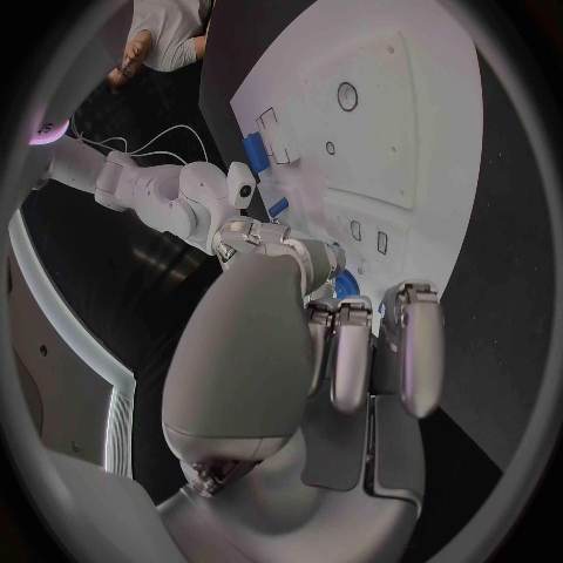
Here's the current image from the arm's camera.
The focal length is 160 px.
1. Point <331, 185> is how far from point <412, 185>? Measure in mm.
approx. 97 mm
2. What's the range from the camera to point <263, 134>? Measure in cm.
approx. 21 cm
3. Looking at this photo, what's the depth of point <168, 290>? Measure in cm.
approx. 120 cm
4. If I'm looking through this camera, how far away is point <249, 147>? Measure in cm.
approx. 24 cm
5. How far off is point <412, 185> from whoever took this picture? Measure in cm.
approx. 9 cm
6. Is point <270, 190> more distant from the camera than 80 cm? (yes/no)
no
